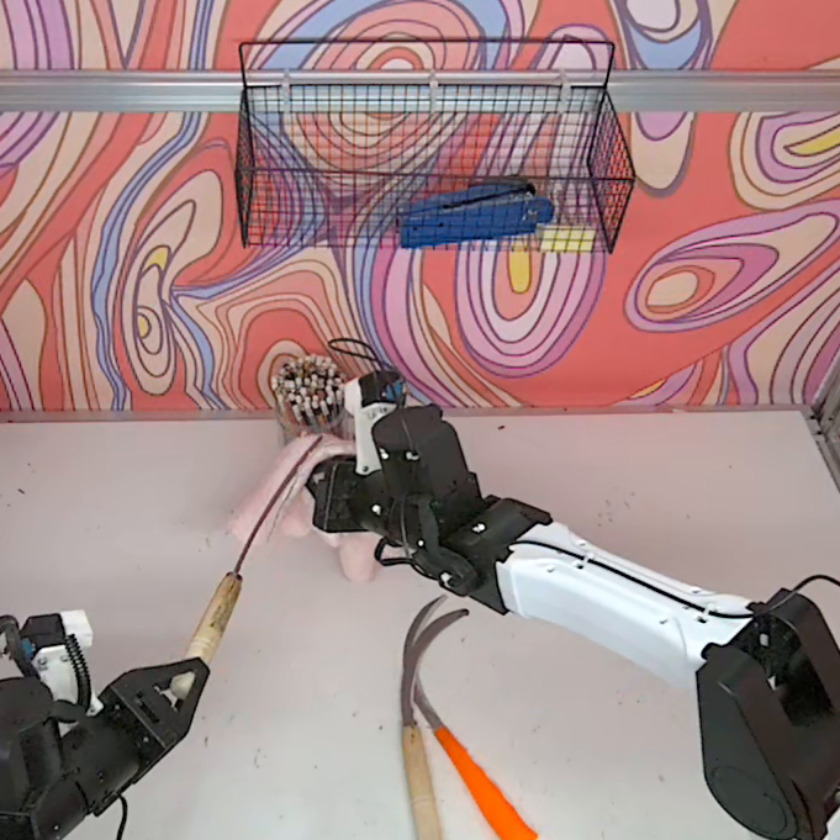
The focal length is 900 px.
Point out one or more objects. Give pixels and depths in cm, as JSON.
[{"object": "orange handle sickle", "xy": [492, 796], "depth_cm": 88.6}]
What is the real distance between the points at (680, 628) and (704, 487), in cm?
64.2
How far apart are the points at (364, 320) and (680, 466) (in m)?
0.45
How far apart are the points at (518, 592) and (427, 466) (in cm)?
11.7
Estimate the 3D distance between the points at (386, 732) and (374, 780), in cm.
5.9
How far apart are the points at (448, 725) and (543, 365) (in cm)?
52.4
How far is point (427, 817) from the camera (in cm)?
87.1
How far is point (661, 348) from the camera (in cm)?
118.9
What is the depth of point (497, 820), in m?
0.87
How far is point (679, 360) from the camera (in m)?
1.21
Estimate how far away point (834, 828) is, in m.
0.56
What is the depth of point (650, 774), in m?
0.91
